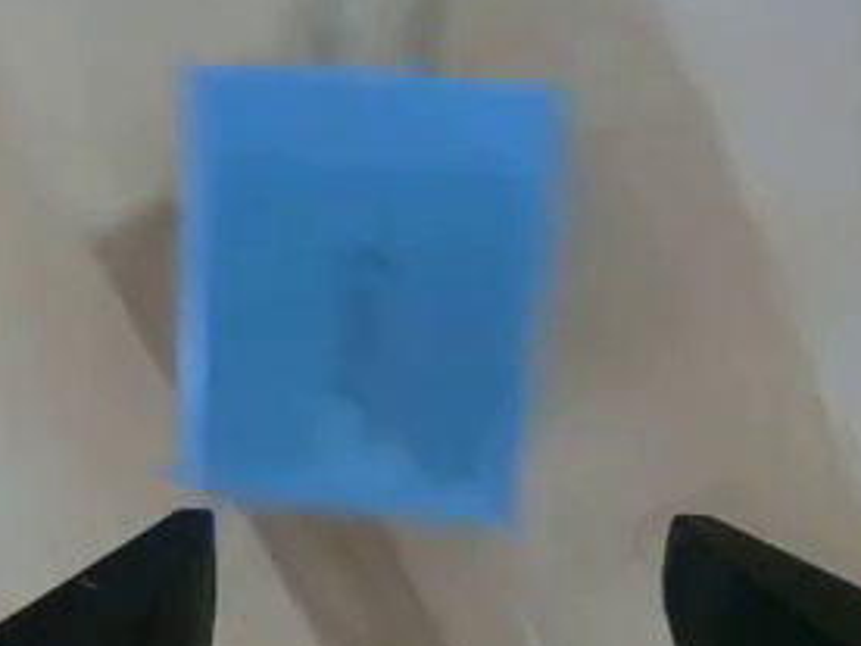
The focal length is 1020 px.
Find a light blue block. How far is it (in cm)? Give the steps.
Position in the image: (369, 176)
Endpoints: (353, 509), (376, 70)
Size in pixels = √((376 − 353)² + (509 − 70)²) = 440 px
Actual size ≈ 5.4 cm
Distance from the camera = focal length × actual size ÷ size in pixels = 1020 × 5.4 ÷ 440 = 12.5 cm
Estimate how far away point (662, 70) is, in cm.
13.9
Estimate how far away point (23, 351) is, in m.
0.157
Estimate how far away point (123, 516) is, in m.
0.163
